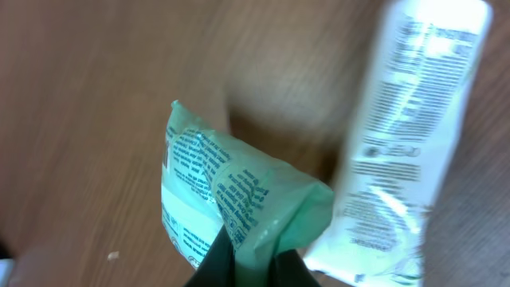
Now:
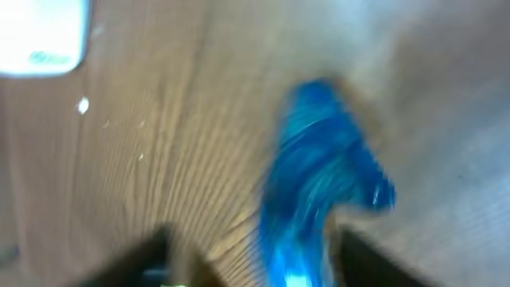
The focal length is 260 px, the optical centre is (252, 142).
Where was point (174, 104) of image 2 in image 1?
out of view
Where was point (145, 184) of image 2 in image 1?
out of view
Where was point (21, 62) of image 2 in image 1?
out of view
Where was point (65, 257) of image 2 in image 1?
out of view
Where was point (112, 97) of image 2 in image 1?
out of view
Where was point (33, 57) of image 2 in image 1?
out of view
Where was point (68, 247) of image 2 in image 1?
out of view
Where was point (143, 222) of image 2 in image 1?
out of view
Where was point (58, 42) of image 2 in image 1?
out of view
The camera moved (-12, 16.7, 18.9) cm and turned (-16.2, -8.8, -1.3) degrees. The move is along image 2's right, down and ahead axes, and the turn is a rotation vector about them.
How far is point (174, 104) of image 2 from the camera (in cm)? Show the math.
Same point in image 1: out of view, so can't triangulate
Depth by eye ≈ 21.9 cm
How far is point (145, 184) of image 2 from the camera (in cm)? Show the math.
Same point in image 1: out of view, so can't triangulate
Depth by eye ≈ 27.9 cm
